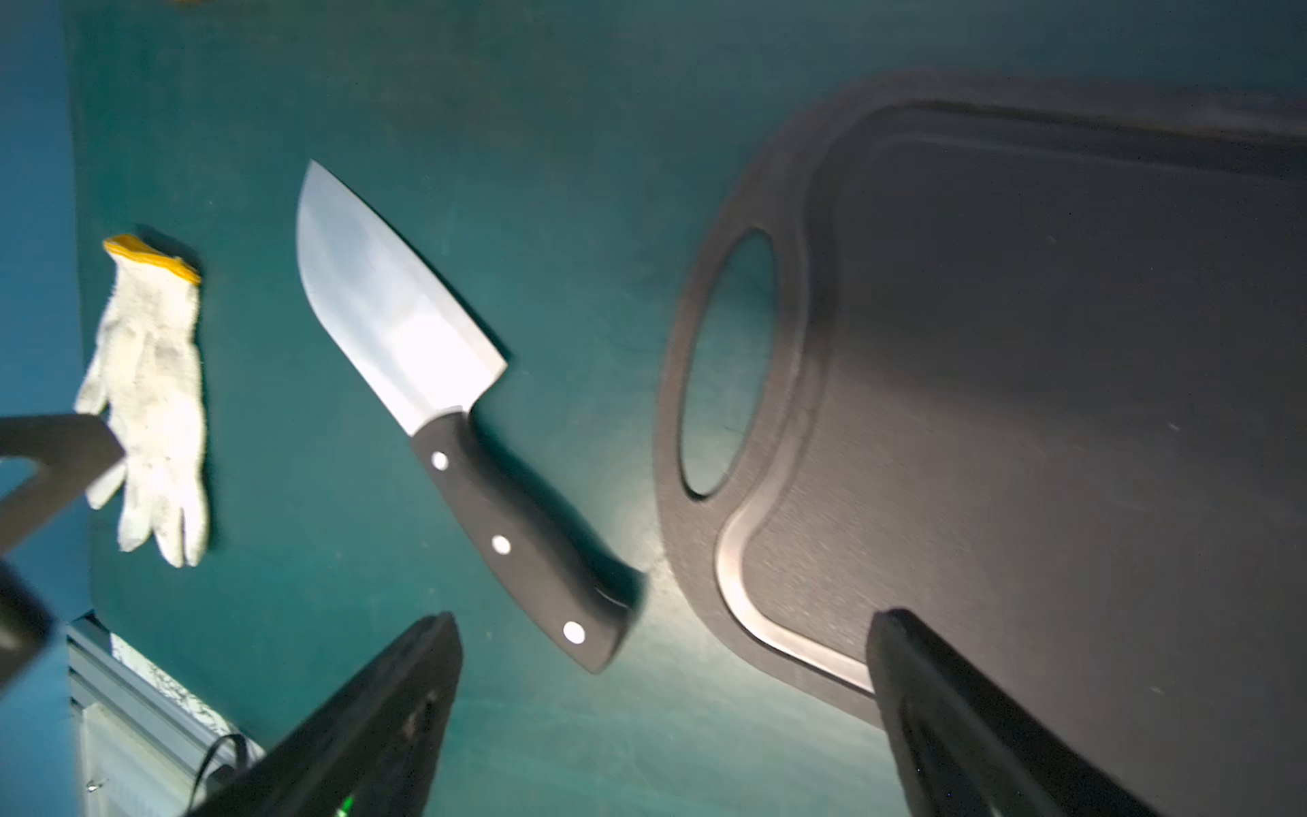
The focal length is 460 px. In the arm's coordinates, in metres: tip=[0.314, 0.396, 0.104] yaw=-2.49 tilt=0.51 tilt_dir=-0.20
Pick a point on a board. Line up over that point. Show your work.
Board: at (1060, 389)
Spot straight below the gripper: (742, 524)
Gap right in the picture ≈ 0.096 m
Gap up in the picture ≈ 0.051 m
Picture right, in the arm's axes = (cos(yaw), sin(yaw)) = (cos(-2.49), sin(-2.49)) = (-0.795, -0.606)
Picture up, in the arm's axes = (-sin(yaw), cos(yaw)) = (0.606, -0.795)
Move = gap right · picture right + gap up · picture up = 0.096 · (-0.795, -0.606) + 0.051 · (0.606, -0.795) = (-0.045, -0.099) m
New position = tip + move = (0.314, 0.396) + (-0.045, -0.099) = (0.269, 0.297) m
Length of the move = √((-0.045)² + (-0.099)²) = 0.109 m
Already lined up (within 0.02 m)? 0.109 ≥ 0.02, so no
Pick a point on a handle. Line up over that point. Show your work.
Handle: at (601, 621)
Spot straight below the gripper: (742, 524)
Gap right in the picture ≈ -0.053 m
Gap up in the picture ≈ -0.040 m
Picture right, in the arm's axes = (cos(yaw), sin(yaw)) = (cos(-2.49), sin(-2.49)) = (-0.795, -0.606)
Picture up, in the arm's axes = (-sin(yaw), cos(yaw)) = (0.606, -0.795)
Move = gap right · picture right + gap up · picture up = -0.053 · (-0.795, -0.606) + (-0.040) · (0.606, -0.795) = (0.018, 0.064) m
New position = tip + move = (0.314, 0.396) + (0.018, 0.064) = (0.332, 0.460) m
Length of the move = √(0.018² + 0.064²) = 0.066 m
Already lined up (within 0.02 m)? 0.066 ≥ 0.02, so no
